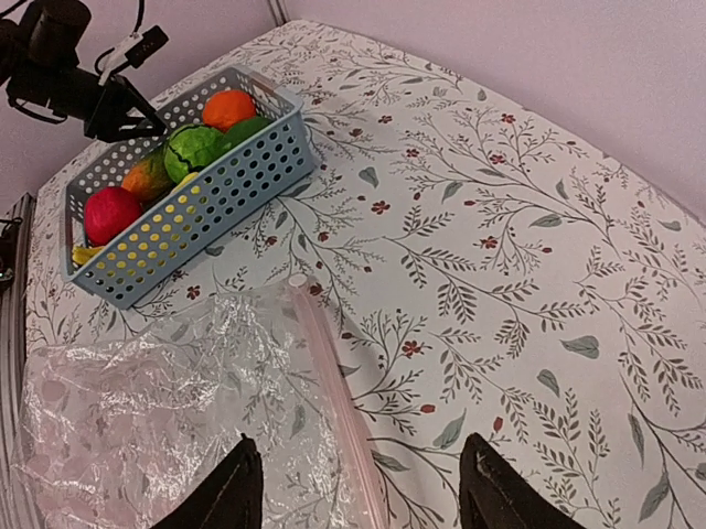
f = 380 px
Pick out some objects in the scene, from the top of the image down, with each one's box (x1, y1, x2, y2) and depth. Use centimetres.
gray plastic basket: [61, 66, 315, 309], 35.2 cm
orange fruit: [203, 90, 256, 133], 41.0 cm
green avocado: [222, 116, 271, 153], 35.7 cm
yellow banana: [72, 246, 104, 266], 31.5 cm
clear plastic bag: [13, 284, 385, 529], 27.6 cm

